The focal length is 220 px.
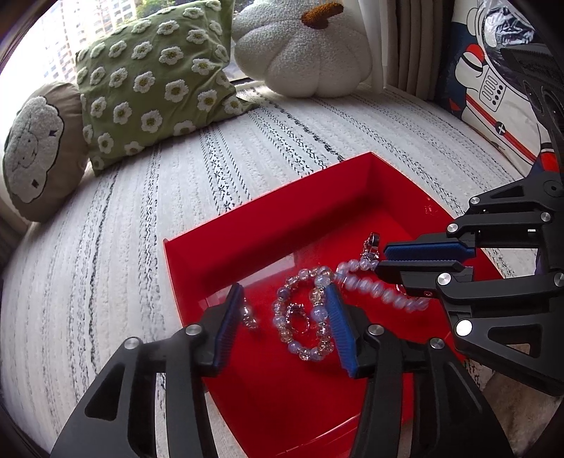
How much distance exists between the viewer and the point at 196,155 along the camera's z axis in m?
0.317

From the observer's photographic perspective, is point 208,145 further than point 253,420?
Yes

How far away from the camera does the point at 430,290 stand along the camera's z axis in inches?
3.43

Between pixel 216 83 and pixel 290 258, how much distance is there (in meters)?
0.378

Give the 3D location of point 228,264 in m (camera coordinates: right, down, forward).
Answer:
(-0.047, 0.027, 0.188)

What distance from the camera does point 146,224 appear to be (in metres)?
0.239

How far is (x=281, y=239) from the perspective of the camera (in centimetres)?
19.8

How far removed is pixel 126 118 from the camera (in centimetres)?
29.8

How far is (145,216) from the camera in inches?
9.72

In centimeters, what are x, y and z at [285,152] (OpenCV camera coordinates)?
(0.6, -11.6, 29.3)

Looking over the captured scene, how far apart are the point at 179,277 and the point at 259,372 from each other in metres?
0.089

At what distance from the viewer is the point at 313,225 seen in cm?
20.5

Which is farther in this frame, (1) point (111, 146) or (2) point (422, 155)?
(1) point (111, 146)

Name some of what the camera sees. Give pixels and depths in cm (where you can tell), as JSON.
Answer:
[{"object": "silver charm", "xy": [370, 247], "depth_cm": 17.2}, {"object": "white pumpkin cushion", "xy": [303, 53], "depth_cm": 31.9}, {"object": "red tray", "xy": [268, 226], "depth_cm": 18.7}, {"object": "green daisy cushion", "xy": [152, 81], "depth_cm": 27.8}, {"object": "sheep cushion", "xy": [35, 152]}, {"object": "pale lilac bead bracelet", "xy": [374, 287]}]

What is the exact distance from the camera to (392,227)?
19.7cm

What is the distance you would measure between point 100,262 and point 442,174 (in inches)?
19.30

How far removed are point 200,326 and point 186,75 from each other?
1.404ft

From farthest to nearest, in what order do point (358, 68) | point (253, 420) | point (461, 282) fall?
1. point (358, 68)
2. point (253, 420)
3. point (461, 282)
